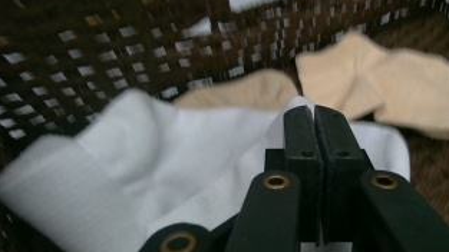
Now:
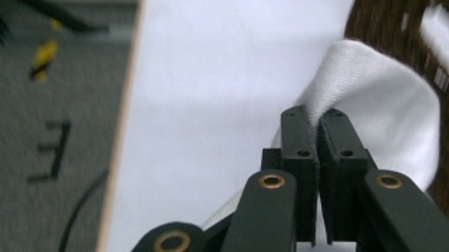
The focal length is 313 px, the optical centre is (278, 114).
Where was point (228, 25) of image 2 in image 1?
out of view
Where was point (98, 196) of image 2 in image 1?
out of view
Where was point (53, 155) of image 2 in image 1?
out of view
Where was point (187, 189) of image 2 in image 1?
out of view
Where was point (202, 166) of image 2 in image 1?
out of view
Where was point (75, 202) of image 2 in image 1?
out of view
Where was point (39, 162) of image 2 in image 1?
out of view
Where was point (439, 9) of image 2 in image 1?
out of view
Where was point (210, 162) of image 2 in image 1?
out of view
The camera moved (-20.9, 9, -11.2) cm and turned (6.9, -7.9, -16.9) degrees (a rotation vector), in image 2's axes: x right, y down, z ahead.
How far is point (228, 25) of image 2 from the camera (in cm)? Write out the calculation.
In image 1: out of view, so can't triangulate
Depth by eye ≈ 31.7 cm
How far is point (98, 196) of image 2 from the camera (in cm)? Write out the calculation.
In image 1: out of view, so can't triangulate
Depth by eye ≈ 79.2 cm
